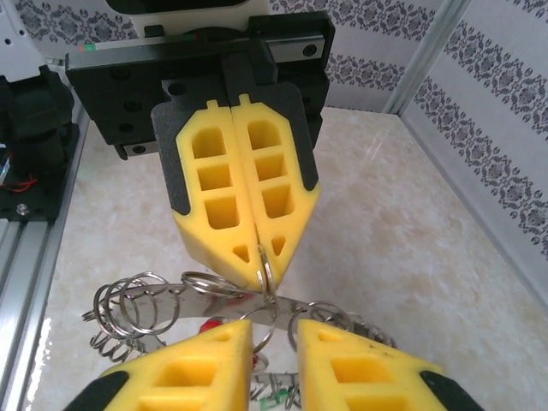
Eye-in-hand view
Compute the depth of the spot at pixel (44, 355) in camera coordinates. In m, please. 0.330
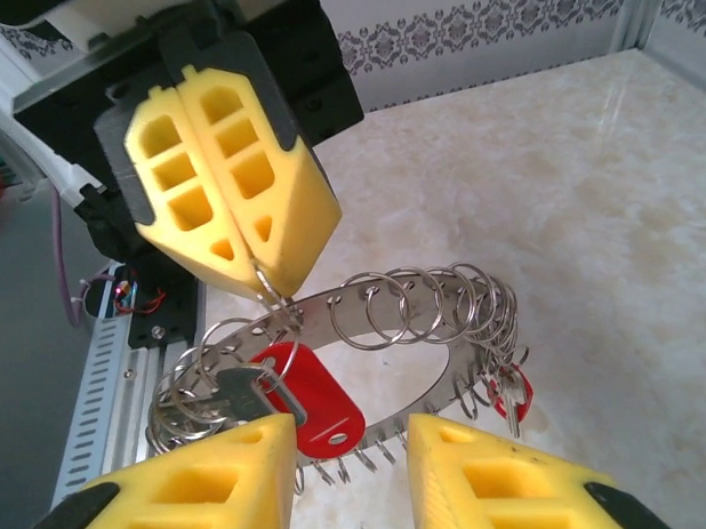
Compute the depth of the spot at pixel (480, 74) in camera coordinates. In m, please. 0.772
